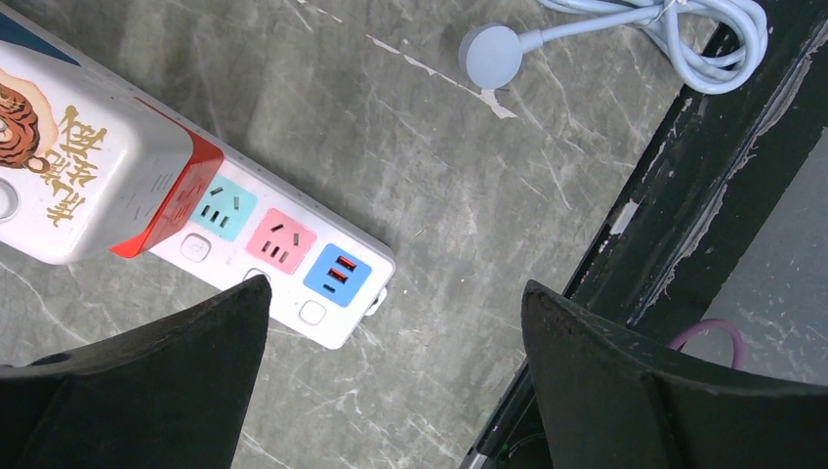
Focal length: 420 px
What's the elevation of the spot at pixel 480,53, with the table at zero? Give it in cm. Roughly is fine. Roughly 4 cm.
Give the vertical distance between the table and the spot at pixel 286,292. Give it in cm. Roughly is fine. Roughly 3 cm.
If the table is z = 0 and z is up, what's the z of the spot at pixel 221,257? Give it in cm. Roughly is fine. Roughly 3 cm.
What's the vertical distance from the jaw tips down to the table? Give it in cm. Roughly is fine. Roughly 16 cm.
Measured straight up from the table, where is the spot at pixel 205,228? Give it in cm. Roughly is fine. Roughly 3 cm.
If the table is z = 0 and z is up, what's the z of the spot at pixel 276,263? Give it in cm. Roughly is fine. Roughly 3 cm.
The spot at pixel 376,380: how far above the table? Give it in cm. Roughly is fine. Roughly 0 cm.
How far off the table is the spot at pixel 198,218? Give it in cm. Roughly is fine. Roughly 3 cm.
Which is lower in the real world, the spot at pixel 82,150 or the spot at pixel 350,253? The spot at pixel 350,253.
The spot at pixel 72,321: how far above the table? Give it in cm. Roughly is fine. Roughly 0 cm.
